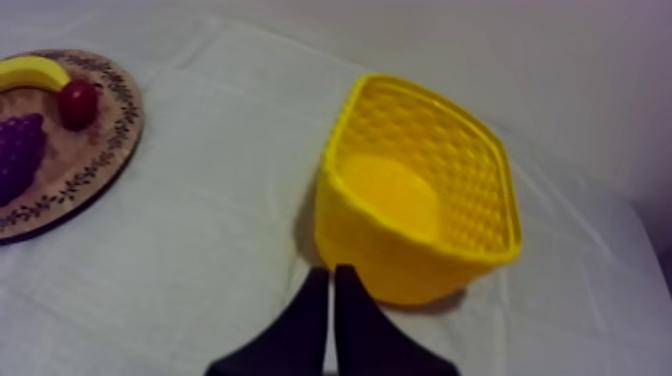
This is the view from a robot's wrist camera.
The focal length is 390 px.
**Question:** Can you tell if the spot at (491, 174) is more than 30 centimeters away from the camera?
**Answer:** Yes.

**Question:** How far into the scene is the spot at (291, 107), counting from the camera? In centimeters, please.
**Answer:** About 49.0 centimeters.

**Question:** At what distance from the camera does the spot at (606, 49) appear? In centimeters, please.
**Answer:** About 54.8 centimeters.

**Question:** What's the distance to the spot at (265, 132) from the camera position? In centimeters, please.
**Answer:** About 44.2 centimeters.

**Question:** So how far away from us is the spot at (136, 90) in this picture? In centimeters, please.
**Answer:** About 39.2 centimeters.

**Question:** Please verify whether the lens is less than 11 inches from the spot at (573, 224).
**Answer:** No.

